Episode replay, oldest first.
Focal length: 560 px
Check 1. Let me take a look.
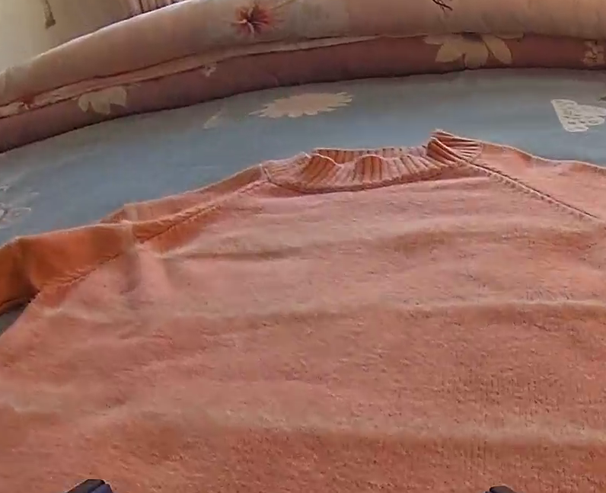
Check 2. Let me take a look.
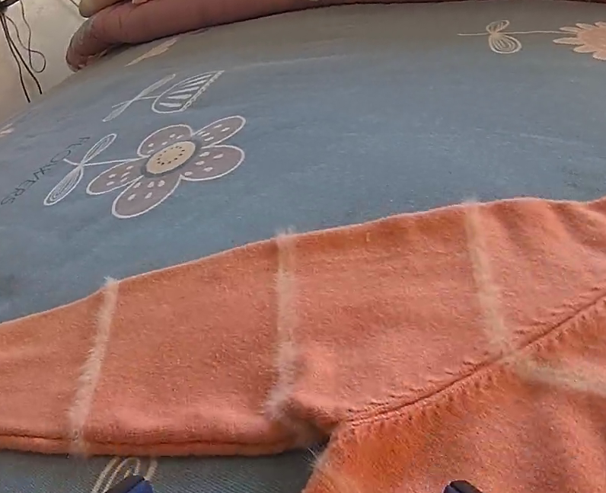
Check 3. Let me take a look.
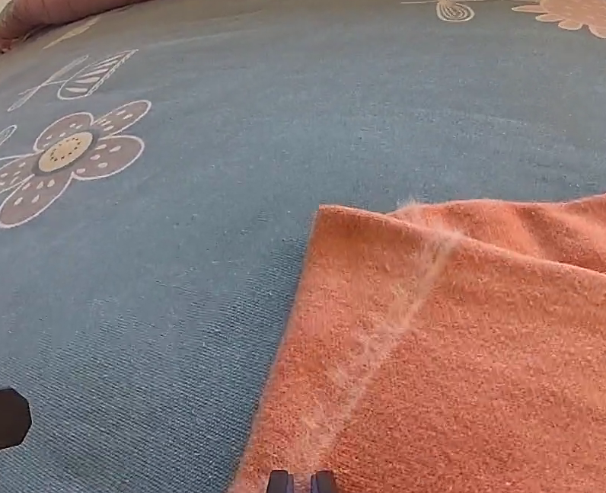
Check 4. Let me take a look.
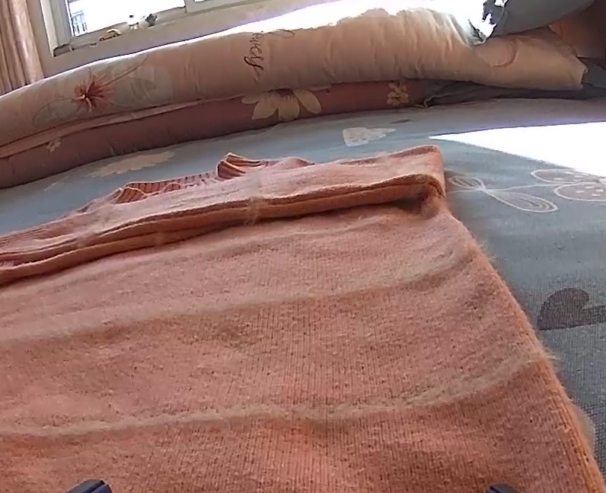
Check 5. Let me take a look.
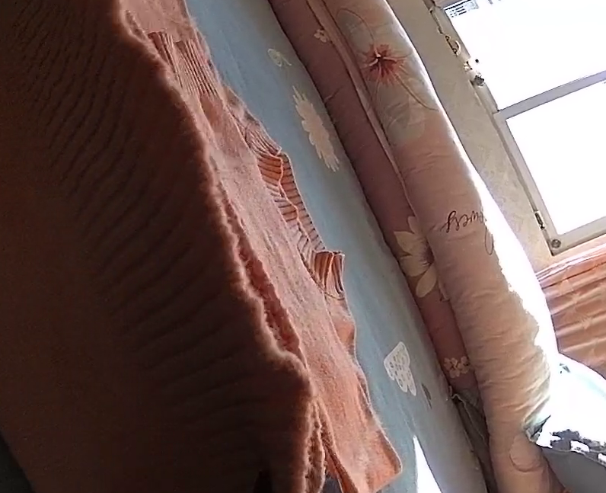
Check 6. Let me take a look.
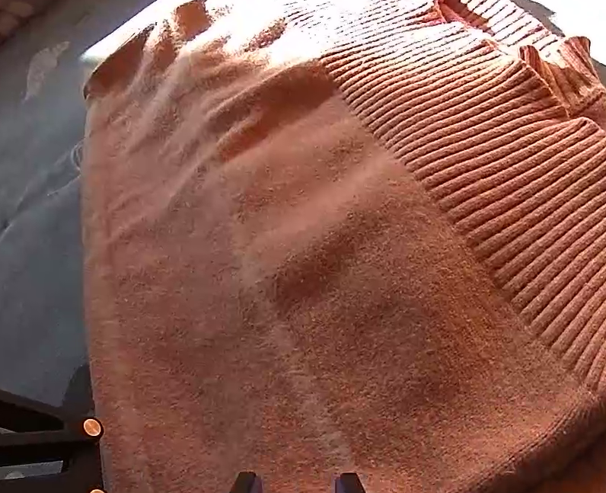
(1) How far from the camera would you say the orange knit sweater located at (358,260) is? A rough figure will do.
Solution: 23 centimetres.
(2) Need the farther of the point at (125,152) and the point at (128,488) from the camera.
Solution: The point at (125,152).
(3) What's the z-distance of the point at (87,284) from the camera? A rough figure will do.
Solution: 32 centimetres.
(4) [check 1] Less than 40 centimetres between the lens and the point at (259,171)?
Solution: No.
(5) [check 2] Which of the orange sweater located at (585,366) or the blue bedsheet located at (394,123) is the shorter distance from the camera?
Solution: The orange sweater.
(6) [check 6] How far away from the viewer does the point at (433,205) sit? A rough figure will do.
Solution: 23 centimetres.
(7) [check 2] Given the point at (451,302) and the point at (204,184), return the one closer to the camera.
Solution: The point at (451,302).
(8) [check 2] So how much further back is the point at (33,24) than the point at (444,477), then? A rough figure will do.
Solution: 142 centimetres.
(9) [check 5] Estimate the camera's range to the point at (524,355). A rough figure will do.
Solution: 94 centimetres.
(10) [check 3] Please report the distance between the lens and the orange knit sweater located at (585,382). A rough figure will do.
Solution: 16 centimetres.
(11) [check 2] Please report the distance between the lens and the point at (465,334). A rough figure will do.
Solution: 24 centimetres.
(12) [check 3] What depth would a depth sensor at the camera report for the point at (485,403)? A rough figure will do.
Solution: 16 centimetres.
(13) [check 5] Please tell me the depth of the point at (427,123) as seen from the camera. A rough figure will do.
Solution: 100 centimetres.
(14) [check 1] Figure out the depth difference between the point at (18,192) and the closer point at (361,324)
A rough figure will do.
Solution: 50 centimetres.
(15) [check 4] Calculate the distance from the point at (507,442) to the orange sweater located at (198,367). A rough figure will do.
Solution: 13 centimetres.
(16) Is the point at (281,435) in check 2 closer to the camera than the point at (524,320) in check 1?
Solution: Yes.
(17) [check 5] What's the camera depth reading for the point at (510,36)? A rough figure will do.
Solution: 259 centimetres.
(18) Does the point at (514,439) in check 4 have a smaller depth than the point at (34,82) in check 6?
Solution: Yes.
